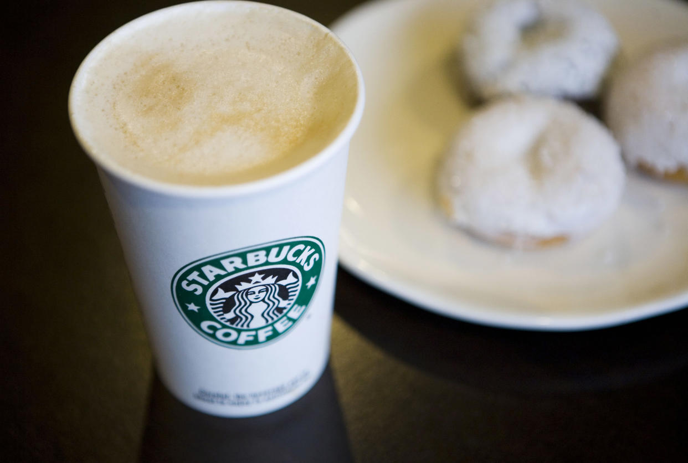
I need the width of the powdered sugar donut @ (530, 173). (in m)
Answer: 0.069 m.
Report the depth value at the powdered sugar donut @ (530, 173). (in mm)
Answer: 415 mm.
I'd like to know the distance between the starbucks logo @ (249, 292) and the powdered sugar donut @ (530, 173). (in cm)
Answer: 18.4 cm.
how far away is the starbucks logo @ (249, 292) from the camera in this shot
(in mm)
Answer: 278 mm.
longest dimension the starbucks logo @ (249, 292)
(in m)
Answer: 0.046 m.
